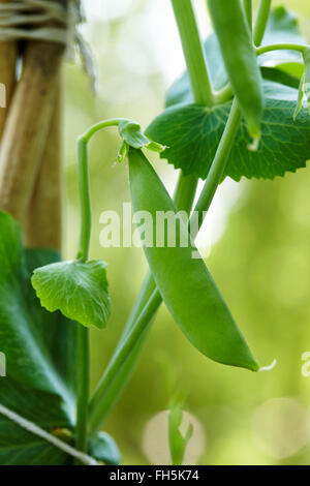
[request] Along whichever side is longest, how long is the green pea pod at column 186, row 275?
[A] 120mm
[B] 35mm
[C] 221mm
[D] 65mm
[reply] D
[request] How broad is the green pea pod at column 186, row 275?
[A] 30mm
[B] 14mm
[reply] B
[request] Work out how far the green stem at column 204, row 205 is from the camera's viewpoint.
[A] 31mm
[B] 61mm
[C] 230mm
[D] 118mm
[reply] C
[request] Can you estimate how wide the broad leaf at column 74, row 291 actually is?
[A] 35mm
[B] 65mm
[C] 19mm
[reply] C
